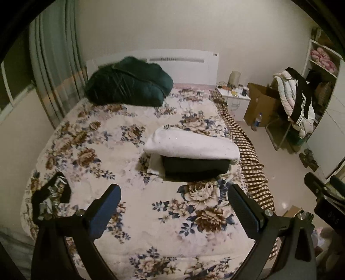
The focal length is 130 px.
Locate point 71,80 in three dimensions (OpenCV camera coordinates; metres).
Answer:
(-1.306, -0.844, 1.157)

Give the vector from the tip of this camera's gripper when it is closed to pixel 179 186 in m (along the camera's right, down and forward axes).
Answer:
(0.031, 0.176, 0.525)

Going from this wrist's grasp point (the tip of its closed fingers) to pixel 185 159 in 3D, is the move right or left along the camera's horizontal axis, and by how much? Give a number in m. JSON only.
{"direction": "right", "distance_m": 0.058}

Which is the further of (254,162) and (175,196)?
(254,162)

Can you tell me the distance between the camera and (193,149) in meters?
0.592

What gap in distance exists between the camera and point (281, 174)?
1.234 metres

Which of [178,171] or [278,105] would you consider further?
[278,105]

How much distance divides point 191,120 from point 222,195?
64.8 cm

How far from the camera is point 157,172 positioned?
69.7 cm

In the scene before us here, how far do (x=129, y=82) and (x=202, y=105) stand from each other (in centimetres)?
74.0

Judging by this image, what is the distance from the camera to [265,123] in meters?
1.727

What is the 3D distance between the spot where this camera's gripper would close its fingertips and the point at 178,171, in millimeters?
508

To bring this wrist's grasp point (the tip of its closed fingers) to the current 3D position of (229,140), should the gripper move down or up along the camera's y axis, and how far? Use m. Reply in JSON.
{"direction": "up", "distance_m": 0.073}

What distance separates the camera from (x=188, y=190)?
63.8 centimetres

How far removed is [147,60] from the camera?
4.520 feet

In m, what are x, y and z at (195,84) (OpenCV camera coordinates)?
(0.300, -0.822, 1.603)

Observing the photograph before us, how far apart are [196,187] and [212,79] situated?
59.49 inches

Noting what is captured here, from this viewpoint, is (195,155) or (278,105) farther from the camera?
(278,105)

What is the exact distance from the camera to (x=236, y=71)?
58.91 inches

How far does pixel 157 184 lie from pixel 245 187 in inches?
19.16

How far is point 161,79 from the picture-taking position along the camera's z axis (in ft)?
4.032

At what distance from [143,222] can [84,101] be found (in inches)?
58.30

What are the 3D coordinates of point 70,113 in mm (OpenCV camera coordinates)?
(-1116, -355, 1076)

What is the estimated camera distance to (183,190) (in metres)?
0.640

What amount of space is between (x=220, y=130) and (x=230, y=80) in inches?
45.46

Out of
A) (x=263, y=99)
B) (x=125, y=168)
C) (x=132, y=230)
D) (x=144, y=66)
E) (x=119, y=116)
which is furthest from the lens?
(x=263, y=99)

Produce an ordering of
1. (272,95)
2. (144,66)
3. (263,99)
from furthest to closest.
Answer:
(272,95)
(263,99)
(144,66)
